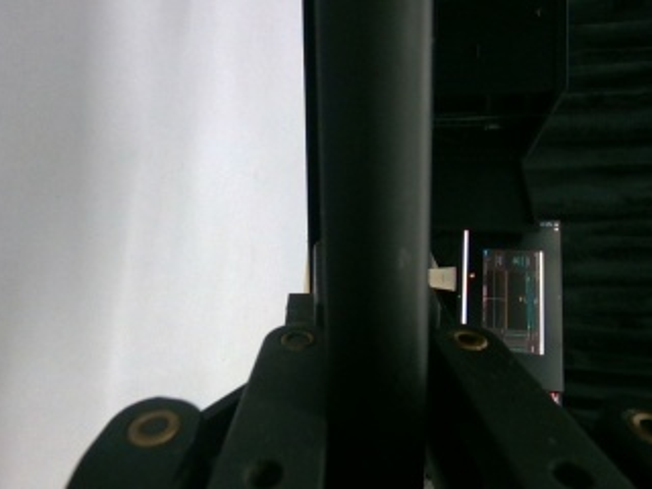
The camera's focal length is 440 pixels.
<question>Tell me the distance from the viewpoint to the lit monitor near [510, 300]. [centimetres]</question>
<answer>About 158.7 centimetres from the camera.</answer>
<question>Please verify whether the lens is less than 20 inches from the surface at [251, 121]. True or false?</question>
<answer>True</answer>
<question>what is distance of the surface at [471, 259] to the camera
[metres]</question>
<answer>Roughly 1.627 metres.</answer>
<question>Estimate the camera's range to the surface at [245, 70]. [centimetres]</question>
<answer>The surface at [245, 70] sits about 30.3 centimetres away.</answer>
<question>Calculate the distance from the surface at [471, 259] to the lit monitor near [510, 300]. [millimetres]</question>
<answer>Around 196 millimetres, point to point.</answer>
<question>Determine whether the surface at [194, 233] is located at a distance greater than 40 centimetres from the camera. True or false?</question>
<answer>False</answer>
